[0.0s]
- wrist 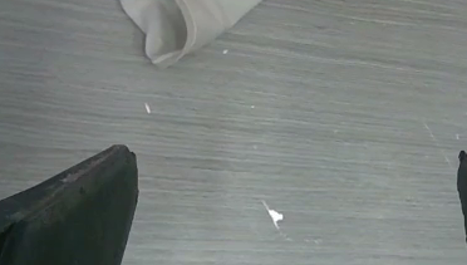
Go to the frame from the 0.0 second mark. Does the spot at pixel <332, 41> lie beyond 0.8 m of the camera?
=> nope
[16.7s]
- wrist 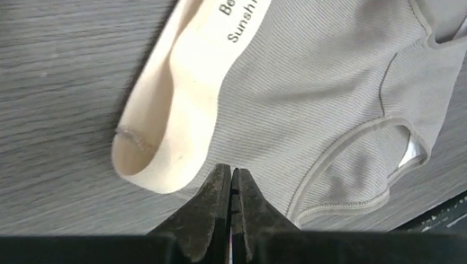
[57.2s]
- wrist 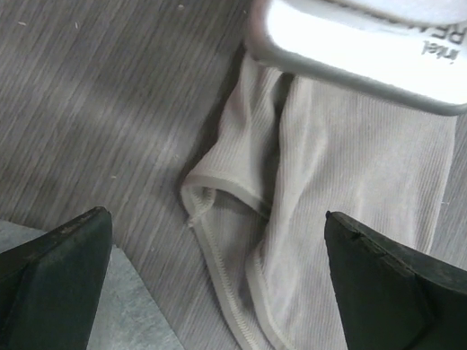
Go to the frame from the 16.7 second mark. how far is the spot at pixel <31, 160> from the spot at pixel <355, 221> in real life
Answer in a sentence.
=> As the crow flies, the spot at pixel <355, 221> to the spot at pixel <31, 160> is 0.226 m.
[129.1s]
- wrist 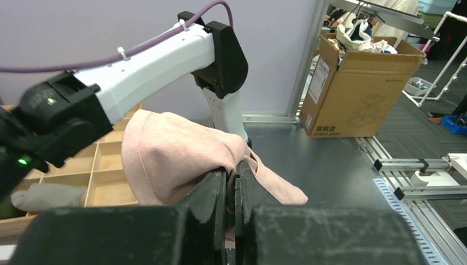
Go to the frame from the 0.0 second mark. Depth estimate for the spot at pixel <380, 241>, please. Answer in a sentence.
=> The distance from the camera to the spot at pixel <380, 241> comes out to 0.421 m.
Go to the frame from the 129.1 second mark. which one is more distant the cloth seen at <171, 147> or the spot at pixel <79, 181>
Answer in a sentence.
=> From the camera's viewpoint, the farther of the cloth seen at <171, 147> and the spot at pixel <79, 181> is the spot at pixel <79, 181>.
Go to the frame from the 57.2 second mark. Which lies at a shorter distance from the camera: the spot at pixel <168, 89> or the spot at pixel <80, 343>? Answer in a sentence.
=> Between the spot at pixel <168, 89> and the spot at pixel <80, 343>, the one closer to the camera is the spot at pixel <80, 343>.
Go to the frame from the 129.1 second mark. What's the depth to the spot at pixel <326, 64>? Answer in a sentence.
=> The spot at pixel <326, 64> lies at roughly 0.763 m from the camera.
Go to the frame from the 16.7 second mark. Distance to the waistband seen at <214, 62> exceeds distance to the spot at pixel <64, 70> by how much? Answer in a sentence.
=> How much farther the waistband seen at <214, 62> is than the spot at pixel <64, 70> from the camera: 0.027 m.
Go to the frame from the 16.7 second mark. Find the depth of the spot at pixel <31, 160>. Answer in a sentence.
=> The spot at pixel <31, 160> lies at roughly 0.171 m from the camera.
